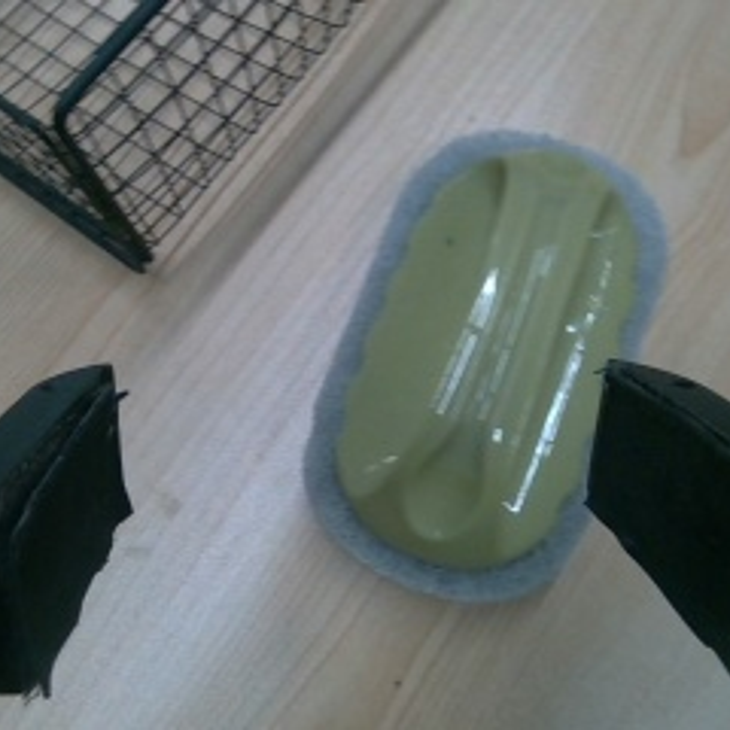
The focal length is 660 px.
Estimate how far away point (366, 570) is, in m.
0.190
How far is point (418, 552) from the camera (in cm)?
16.7
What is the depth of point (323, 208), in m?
0.225
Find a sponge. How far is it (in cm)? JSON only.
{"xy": [509, 290], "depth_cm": 17.6}
